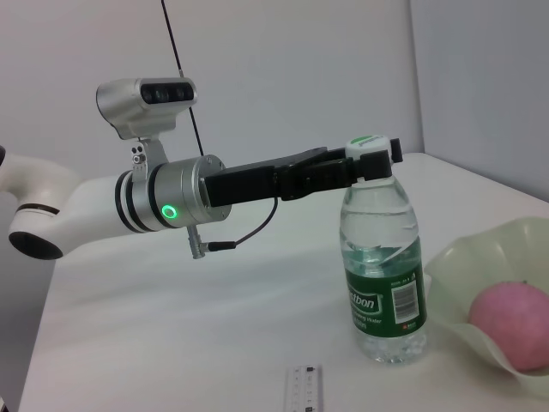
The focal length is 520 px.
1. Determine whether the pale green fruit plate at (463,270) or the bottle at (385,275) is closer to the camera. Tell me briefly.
the bottle
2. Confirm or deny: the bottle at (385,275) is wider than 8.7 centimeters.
No.
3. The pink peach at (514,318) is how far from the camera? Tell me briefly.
I'd estimate 35.9 centimeters.
